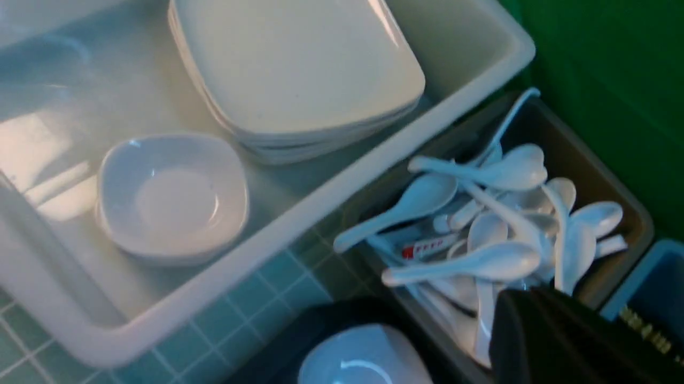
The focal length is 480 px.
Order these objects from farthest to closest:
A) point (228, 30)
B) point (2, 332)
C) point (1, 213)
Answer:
point (228, 30), point (2, 332), point (1, 213)

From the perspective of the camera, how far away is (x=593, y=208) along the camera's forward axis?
513 millimetres

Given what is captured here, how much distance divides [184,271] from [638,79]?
46.9 centimetres

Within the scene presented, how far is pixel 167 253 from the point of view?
1.356ft

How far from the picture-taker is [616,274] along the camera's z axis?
49.0cm

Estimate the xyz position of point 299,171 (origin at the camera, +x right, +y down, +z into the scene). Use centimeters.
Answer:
(-5.8, -3.3, 53.4)

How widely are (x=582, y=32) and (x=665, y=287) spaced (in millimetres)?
305

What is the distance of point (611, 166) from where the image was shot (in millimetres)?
536

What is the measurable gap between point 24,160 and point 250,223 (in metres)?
0.22

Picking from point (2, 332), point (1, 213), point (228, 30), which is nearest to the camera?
point (1, 213)

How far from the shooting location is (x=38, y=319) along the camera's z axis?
0.988 feet

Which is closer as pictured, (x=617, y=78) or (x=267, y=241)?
(x=267, y=241)

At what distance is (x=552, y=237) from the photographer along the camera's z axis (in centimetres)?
48.0

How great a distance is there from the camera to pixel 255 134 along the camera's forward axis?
455 mm

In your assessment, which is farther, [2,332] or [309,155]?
[309,155]

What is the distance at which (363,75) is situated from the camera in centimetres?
52.4

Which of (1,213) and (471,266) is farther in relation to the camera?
(471,266)

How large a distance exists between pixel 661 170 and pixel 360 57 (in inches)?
13.13

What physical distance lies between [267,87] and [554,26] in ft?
0.98

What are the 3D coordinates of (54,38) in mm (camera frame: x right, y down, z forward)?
(-315, -173, 515)

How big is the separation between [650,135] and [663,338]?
0.25 meters

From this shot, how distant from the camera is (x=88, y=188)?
46.8 centimetres

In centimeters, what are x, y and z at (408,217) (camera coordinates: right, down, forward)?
(5.5, 1.6, 46.5)
